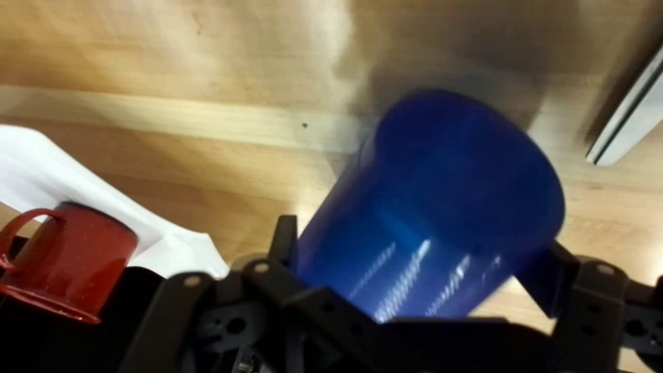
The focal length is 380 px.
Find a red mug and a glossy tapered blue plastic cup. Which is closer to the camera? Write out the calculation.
Red mug: at (60, 276), depth ≈ 30.7 cm
Glossy tapered blue plastic cup: at (438, 216), depth ≈ 11.0 cm
Comparison: 11.0 < 30.7
Closer: glossy tapered blue plastic cup
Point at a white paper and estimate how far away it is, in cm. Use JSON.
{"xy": [47, 179], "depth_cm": 30.5}
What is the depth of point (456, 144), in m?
0.117
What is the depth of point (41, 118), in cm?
22.7
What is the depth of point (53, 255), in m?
0.310
